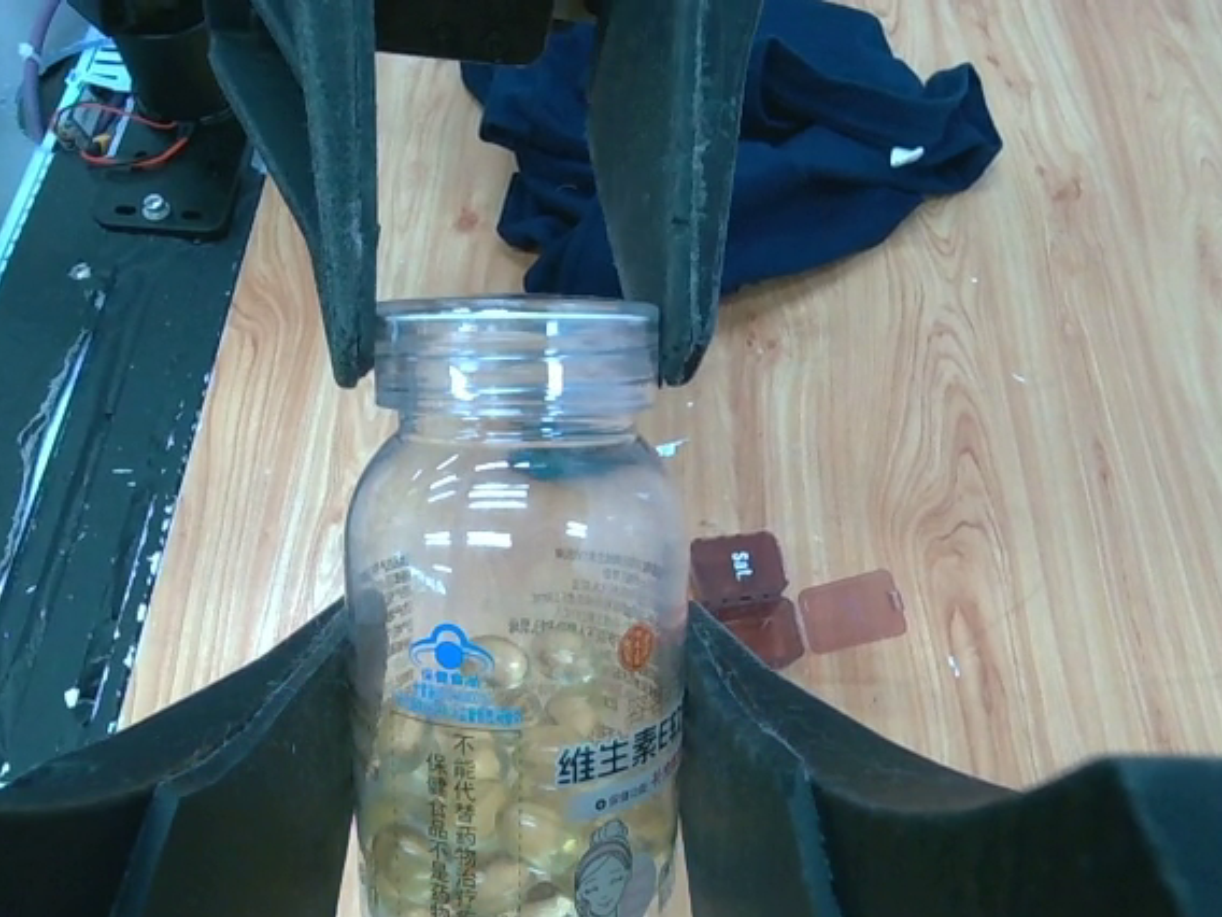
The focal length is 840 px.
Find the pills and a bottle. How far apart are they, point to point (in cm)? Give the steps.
Pills: pixel (500, 883), depth ≈ 10.6 cm
Bottle: pixel (510, 474), depth ≈ 10.4 cm
Gap in the image plane ≈ 5.2 cm
Depth gap = 10.6 - 10.4 = 0.2 cm
Distance = sqrt(gap in the image plane^2 + depth gap^2) = sqrt(5.2^2 + 0.2^2) = 5.2 cm
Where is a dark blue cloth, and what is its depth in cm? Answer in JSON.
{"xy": [801, 130], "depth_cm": 41.9}
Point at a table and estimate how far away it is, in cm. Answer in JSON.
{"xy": [1038, 431], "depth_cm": 41.7}
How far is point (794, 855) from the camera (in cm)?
6.7
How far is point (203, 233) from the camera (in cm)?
43.8
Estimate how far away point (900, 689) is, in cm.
35.8
